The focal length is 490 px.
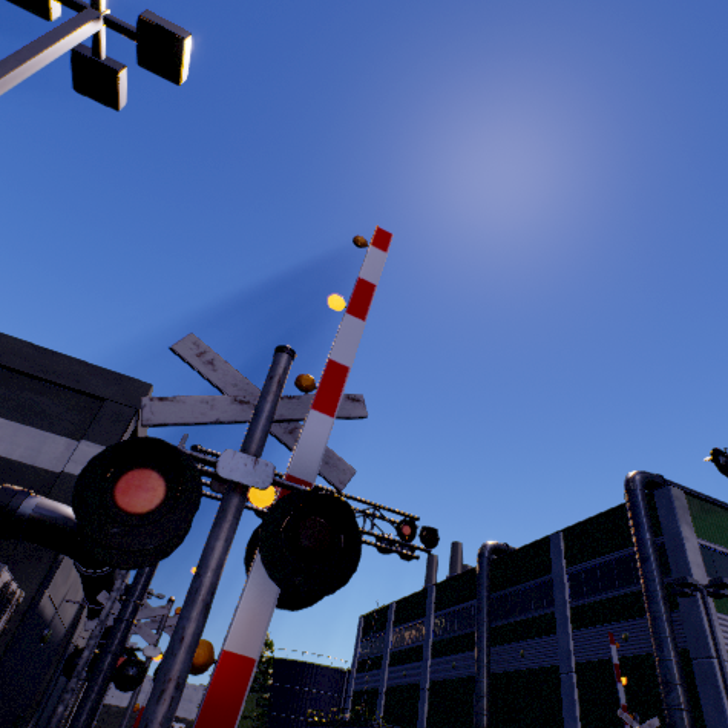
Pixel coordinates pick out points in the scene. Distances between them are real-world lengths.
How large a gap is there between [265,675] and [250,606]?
72106mm

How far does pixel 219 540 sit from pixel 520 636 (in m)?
32.2

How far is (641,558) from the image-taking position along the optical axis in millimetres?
21852

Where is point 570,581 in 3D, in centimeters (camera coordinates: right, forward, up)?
(1193, 2752, -1254)

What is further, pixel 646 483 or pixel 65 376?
pixel 646 483

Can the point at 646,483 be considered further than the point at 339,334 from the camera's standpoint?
Yes

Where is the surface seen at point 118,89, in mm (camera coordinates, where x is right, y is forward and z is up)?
(-3695, 7656, 4146)

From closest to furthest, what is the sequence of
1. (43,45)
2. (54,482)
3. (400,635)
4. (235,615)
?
(235,615) → (43,45) → (54,482) → (400,635)

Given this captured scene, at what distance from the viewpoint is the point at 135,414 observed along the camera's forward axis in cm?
1568

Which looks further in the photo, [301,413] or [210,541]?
[301,413]

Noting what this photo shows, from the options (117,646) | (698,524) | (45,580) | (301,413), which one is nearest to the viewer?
(301,413)

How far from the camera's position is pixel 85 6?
6908 millimetres

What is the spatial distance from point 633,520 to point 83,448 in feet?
76.5

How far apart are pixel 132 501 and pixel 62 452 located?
1342 cm

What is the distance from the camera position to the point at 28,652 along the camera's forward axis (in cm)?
1509

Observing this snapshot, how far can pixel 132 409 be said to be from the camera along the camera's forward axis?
1568 cm

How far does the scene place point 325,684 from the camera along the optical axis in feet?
214

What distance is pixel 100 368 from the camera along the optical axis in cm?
1597

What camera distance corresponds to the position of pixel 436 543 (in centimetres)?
1514

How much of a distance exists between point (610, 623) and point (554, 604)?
4510 mm

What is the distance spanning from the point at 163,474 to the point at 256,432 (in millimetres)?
814

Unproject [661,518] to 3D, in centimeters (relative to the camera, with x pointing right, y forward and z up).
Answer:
(1449, 2311, -756)

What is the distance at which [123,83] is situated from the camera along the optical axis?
768cm
